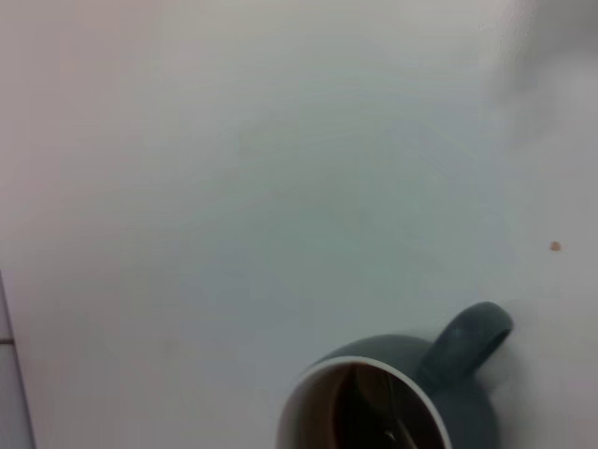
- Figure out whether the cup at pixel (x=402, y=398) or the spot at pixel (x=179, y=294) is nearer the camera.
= cup at pixel (x=402, y=398)
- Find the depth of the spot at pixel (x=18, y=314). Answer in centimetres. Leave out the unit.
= 45.5
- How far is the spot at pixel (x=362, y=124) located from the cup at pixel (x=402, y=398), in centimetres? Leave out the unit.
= 15.9
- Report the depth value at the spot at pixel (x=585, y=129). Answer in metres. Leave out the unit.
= 0.288
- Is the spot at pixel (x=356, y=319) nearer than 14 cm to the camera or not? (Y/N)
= N
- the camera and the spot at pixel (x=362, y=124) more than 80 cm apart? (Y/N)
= N
